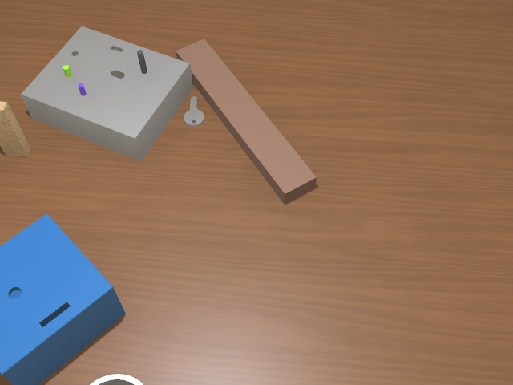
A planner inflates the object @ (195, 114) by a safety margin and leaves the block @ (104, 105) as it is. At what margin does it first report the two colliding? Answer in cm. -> 0.6 cm
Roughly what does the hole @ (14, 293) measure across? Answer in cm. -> 1.0 cm
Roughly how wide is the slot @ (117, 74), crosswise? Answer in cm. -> 0.8 cm
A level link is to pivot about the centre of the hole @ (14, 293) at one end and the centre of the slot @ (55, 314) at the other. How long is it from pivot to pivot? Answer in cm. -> 3.8 cm
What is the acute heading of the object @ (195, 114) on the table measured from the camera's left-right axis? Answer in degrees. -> 83 degrees
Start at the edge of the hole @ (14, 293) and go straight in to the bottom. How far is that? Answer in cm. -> 0.4 cm
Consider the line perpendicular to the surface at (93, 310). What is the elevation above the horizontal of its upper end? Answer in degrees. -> 0 degrees
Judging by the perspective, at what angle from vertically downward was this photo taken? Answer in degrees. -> 33 degrees
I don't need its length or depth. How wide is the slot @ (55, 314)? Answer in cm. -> 0.5 cm
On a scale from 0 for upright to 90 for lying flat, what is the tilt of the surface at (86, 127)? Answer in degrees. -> 0 degrees
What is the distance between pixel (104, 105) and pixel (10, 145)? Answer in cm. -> 9.8 cm
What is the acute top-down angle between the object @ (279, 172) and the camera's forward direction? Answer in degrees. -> 31 degrees
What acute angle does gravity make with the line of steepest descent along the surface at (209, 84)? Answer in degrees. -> 90 degrees
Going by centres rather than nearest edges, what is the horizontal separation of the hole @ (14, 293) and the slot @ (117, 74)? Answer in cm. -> 24.9 cm
